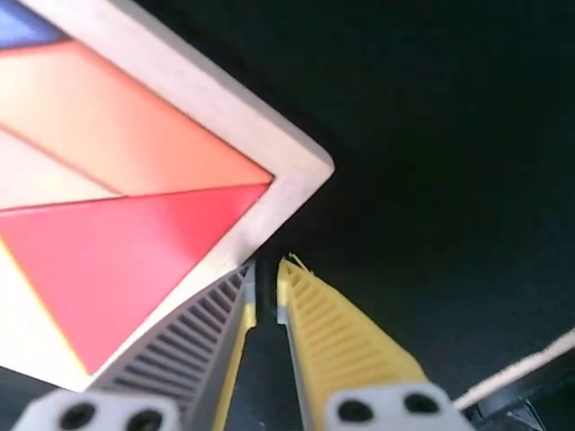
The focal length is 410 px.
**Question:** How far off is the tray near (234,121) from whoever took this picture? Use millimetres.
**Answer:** Approximately 96 mm

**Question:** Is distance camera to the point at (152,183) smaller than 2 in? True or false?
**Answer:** False

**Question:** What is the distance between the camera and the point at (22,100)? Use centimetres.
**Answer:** Approximately 9.4 cm

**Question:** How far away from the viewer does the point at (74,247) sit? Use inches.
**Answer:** Approximately 4.7 in

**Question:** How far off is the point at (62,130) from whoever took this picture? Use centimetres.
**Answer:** Approximately 9.8 cm

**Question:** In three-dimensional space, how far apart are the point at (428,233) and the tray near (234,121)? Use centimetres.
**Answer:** Approximately 6.4 cm

